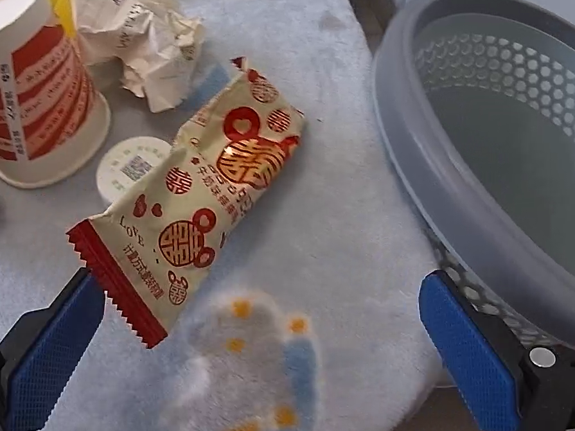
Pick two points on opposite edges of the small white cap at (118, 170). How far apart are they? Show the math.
Physical size ≈ 3.5 cm
Opposite edges: (97, 189), (156, 137)
Size in the image = √((156 − 97)² + (189 − 137)²) = 79 px
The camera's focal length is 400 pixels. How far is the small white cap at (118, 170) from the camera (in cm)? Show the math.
Distance from the camera = focal length × physical size / size in the image = 400 × 3.5 / 79 = 17.7 cm
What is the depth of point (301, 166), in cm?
17.9
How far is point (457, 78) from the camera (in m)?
0.30
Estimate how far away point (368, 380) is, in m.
0.12
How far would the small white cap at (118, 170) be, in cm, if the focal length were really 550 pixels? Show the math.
Distance from the camera = focal length × physical size / size in the image = 550 × 3.5 / 79 = 24.4 cm
